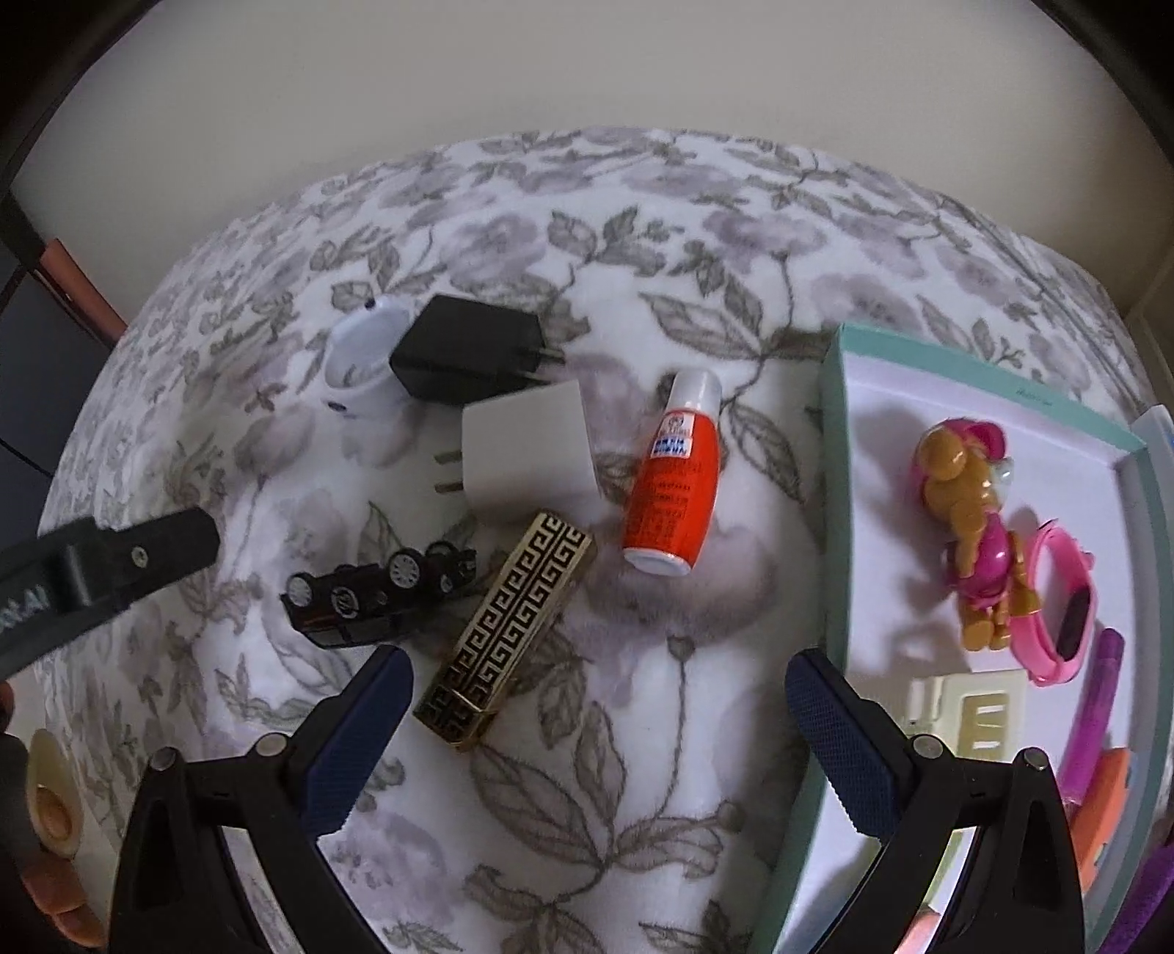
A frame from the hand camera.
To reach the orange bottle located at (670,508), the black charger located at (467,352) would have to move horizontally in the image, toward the right.
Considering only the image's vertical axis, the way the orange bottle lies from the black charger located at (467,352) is down.
